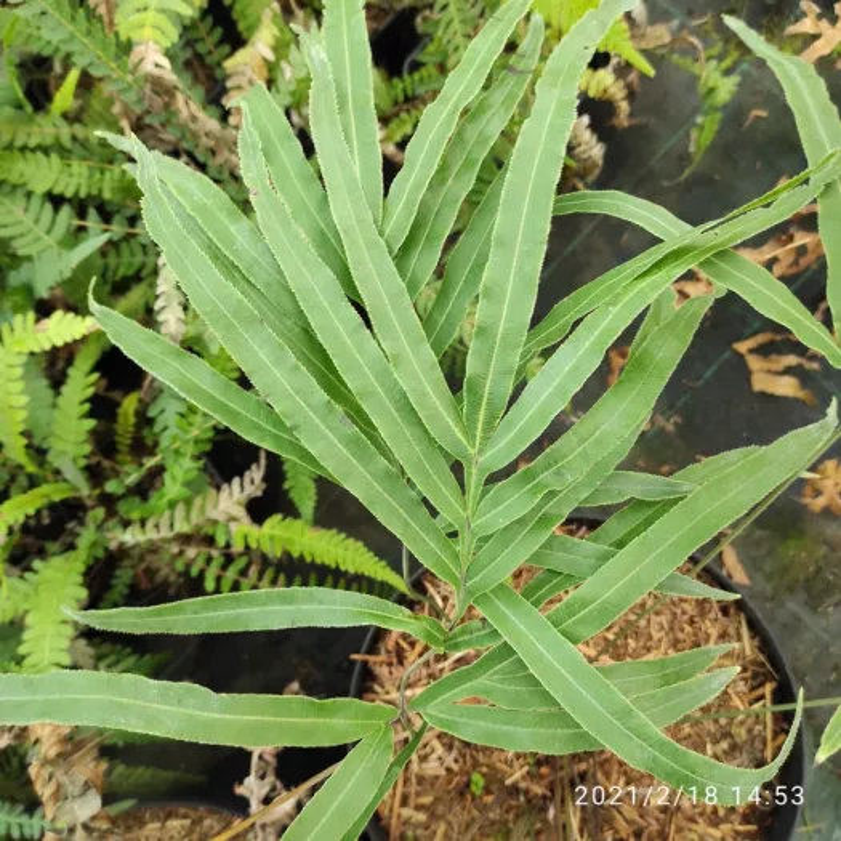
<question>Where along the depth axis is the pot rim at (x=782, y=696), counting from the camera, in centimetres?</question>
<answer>about 49.0 centimetres</answer>
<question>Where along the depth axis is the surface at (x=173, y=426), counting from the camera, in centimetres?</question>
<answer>about 52.0 centimetres</answer>
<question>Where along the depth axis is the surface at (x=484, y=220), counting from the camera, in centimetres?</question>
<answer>about 39.1 centimetres</answer>
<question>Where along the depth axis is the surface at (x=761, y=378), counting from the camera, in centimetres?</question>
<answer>about 62.0 centimetres</answer>
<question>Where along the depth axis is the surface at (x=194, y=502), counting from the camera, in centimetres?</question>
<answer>about 50.6 centimetres</answer>
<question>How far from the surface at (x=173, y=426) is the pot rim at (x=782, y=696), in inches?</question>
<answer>about 11.3 inches</answer>
